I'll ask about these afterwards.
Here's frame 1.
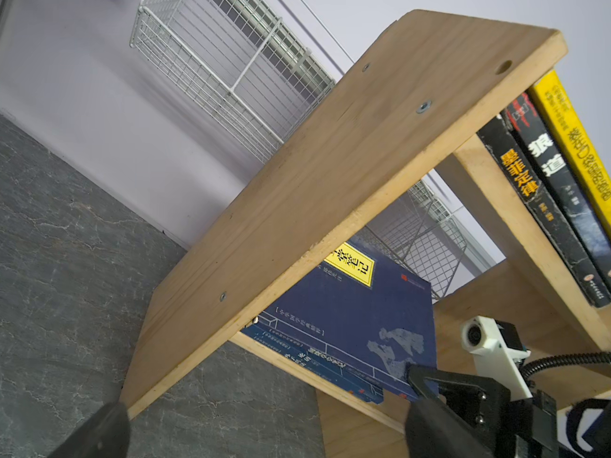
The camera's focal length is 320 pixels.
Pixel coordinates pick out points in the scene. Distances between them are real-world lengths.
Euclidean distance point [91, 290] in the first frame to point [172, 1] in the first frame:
38.4 centimetres
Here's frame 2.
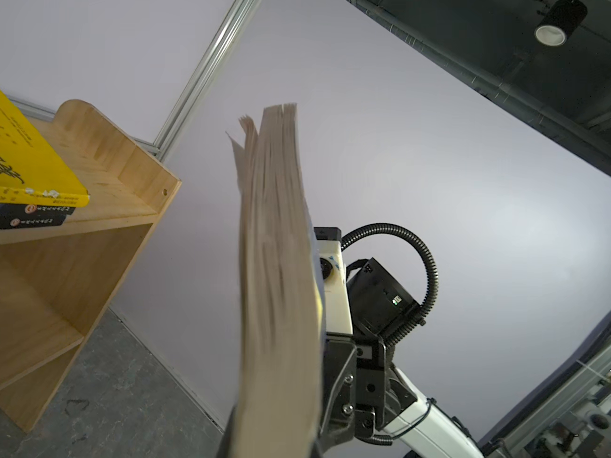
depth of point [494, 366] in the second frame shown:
73.1 centimetres
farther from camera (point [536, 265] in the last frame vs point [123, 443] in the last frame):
Point [536, 265] in the last frame
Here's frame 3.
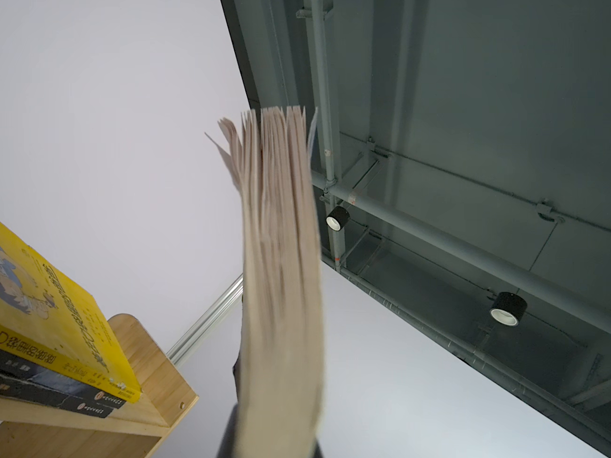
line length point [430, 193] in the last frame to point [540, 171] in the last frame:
87.5 centimetres
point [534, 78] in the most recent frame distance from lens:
209.1 centimetres
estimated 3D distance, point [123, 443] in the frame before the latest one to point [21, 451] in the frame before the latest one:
16.6 centimetres
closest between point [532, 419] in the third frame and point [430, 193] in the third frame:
Point [532, 419] in the third frame
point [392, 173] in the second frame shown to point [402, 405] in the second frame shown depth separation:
40.7 centimetres
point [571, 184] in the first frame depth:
23.0 centimetres
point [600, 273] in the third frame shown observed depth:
265.8 centimetres
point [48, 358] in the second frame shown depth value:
36.6 centimetres
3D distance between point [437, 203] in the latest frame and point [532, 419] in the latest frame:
265.0 centimetres
